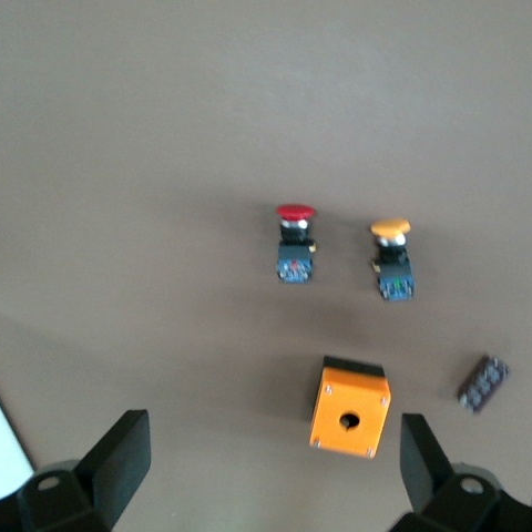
Which horizontal direction in the camera image points from the yellow-capped button at [387, 229] toward the red-capped button at [290, 213]: right or left?

left

Which direction, right or left, do you sweep the yellow-capped button at [387, 229] to get it closer to the gripper, as the camera sees it?

left

